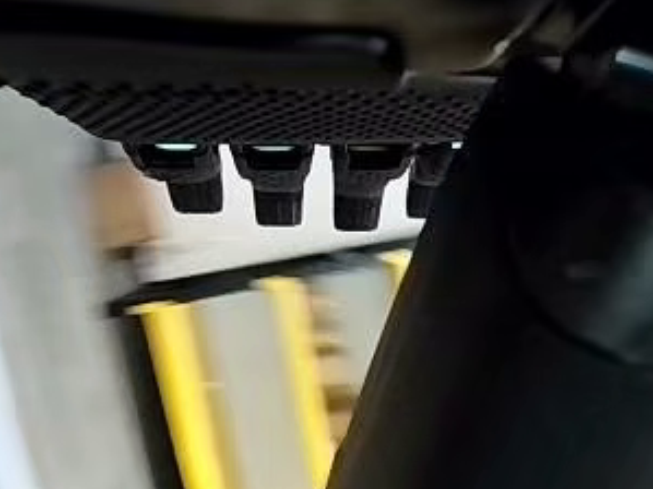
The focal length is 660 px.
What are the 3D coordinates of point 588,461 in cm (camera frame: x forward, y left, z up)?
(5.4, -2.2, -1.8)

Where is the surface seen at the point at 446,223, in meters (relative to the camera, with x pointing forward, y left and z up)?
(0.058, -0.010, 0.002)

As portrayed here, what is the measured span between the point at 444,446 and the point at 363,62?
0.110 feet

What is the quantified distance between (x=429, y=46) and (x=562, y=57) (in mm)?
11

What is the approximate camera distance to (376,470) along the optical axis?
63 mm

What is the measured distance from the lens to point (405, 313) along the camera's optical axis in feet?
0.203

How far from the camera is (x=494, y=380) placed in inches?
2.11

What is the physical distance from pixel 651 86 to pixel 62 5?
4.5cm

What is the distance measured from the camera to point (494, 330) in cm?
5.3

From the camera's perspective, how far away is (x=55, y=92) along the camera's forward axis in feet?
0.242

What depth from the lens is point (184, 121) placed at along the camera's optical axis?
3.43 inches

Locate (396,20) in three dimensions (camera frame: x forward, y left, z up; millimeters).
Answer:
(52, -5, 17)

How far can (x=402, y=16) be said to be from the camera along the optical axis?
52 millimetres

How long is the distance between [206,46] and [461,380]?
0.035 m

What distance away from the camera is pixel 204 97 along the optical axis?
2.93 inches

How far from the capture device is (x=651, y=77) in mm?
51
